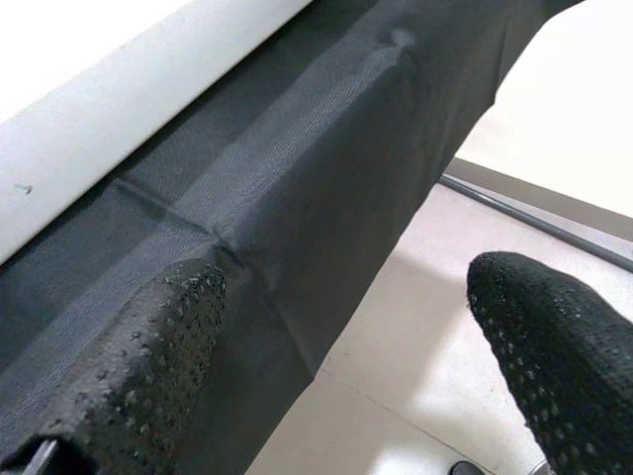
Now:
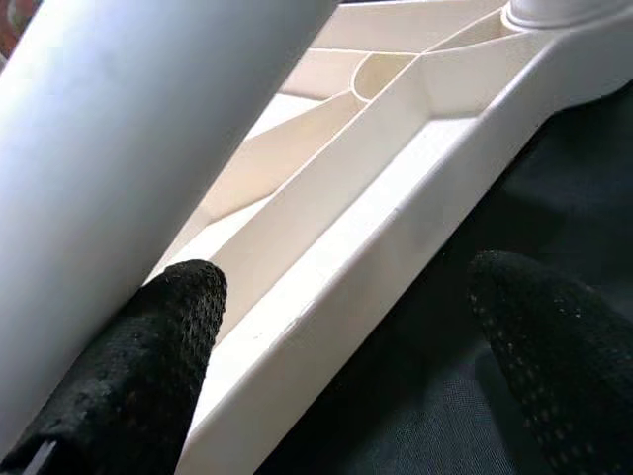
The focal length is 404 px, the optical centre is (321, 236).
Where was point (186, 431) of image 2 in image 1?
on the gripper
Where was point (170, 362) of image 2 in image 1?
on the gripper
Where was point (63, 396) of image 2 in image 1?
on the gripper
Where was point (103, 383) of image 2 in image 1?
on the gripper
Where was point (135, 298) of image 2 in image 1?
on the gripper
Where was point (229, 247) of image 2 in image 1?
out of view
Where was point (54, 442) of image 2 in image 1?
on the gripper
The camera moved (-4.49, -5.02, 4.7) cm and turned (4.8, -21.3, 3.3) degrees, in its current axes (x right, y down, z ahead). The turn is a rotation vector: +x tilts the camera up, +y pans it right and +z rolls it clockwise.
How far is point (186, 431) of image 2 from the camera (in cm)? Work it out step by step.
Same point in image 1: it moves with the camera, so can't triangulate
Depth by eye ≈ 7.0 cm
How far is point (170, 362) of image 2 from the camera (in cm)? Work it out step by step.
Same point in image 1: it moves with the camera, so can't triangulate
Depth by eye ≈ 6.4 cm
